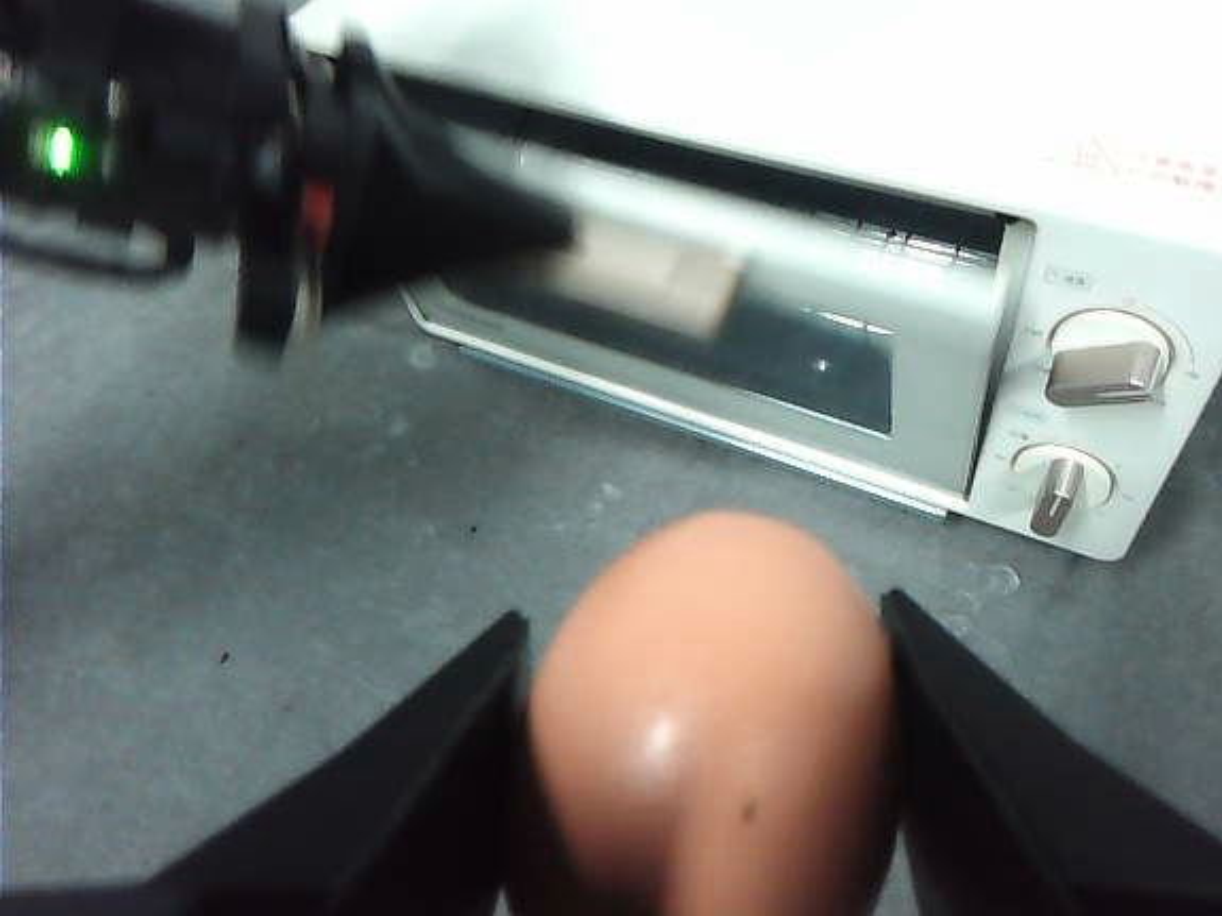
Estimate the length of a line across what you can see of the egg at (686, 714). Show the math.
Physical span ≈ 3.8 cm
Edges: (528, 714), (893, 714)
Apparent span = 893 − 528 = 365 px
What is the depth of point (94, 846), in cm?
38.9
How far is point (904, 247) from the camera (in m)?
0.317
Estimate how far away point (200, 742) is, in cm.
41.2
